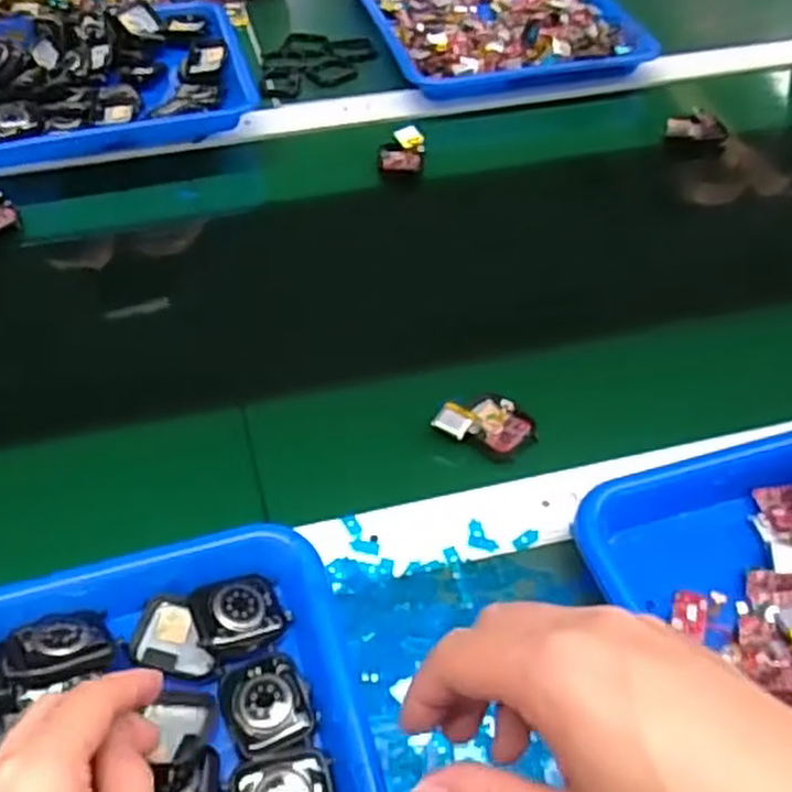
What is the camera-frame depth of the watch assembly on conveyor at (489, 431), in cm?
49.2
